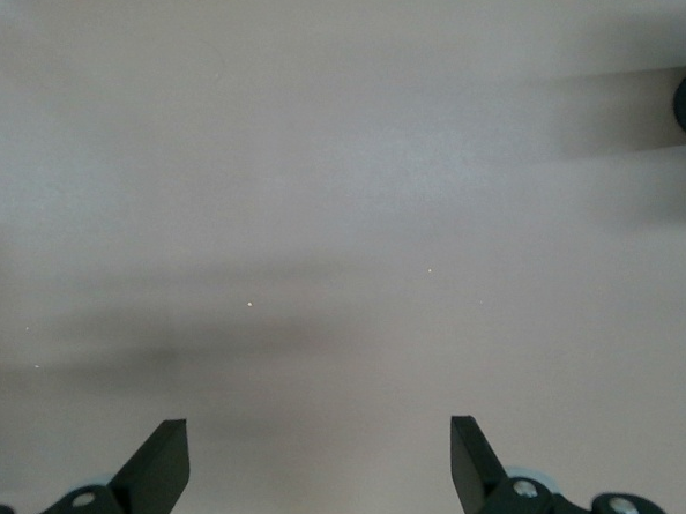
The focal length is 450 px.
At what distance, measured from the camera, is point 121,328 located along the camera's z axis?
0.622 metres

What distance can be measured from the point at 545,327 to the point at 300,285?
338 mm

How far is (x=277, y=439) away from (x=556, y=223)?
0.485m

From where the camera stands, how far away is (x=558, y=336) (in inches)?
23.72

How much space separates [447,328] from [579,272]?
0.191m

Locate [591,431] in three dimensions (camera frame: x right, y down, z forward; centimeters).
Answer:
(35.2, 24.6, 61.7)

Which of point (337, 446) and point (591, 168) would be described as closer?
point (591, 168)

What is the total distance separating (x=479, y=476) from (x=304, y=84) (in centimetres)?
54.2

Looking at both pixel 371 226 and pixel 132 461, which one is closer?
pixel 132 461

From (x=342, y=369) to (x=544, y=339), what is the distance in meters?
0.280

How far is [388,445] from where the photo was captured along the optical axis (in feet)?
2.066

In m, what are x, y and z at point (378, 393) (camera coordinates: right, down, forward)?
(0.049, 0.190, 0.621)

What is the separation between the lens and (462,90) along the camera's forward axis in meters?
0.568

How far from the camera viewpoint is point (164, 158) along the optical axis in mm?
592

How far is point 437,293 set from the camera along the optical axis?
23.66 inches

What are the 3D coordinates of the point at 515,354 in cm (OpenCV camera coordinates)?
(23.8, 13.3, 60.7)

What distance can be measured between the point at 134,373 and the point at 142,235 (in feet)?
0.647

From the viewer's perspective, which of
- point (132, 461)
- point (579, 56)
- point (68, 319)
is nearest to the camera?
point (132, 461)

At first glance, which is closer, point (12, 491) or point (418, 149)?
point (418, 149)

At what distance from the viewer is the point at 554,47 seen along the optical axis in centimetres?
55.8

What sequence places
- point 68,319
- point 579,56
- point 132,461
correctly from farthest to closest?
point 68,319 → point 579,56 → point 132,461

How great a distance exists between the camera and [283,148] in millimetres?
585

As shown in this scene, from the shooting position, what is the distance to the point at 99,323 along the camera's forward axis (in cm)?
62.2
